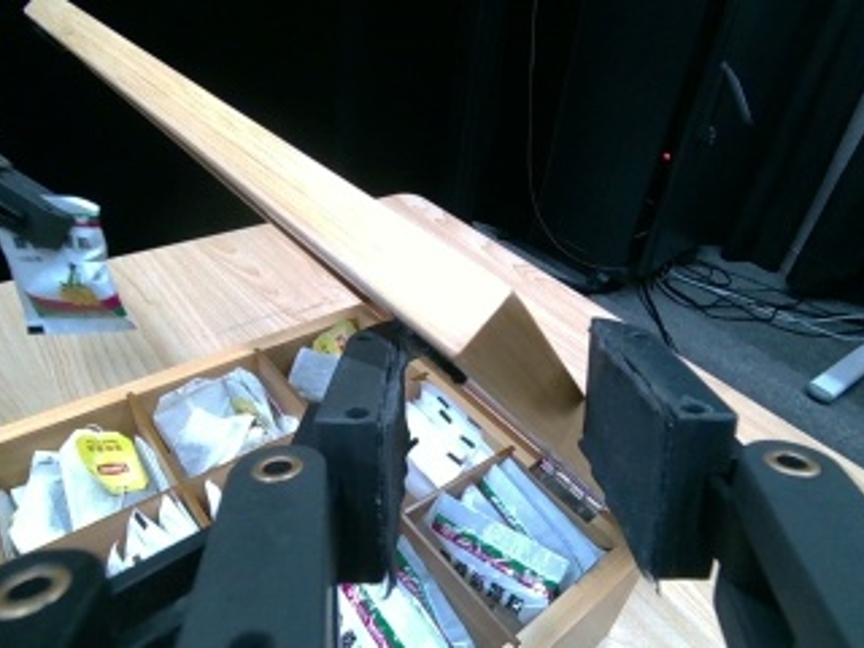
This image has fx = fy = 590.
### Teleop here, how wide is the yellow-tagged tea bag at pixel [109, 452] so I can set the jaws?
roughly 2.1 centimeters

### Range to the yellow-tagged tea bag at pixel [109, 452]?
roughly 27.4 centimeters

